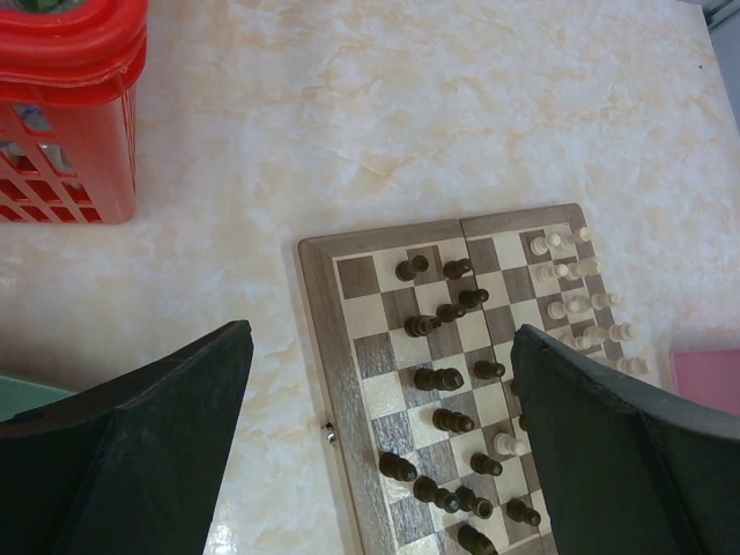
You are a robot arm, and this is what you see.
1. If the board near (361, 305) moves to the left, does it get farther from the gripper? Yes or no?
Yes.
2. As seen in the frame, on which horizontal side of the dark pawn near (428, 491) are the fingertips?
Left.
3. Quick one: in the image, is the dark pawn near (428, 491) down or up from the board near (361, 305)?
Down.
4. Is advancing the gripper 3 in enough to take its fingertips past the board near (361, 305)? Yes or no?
No.
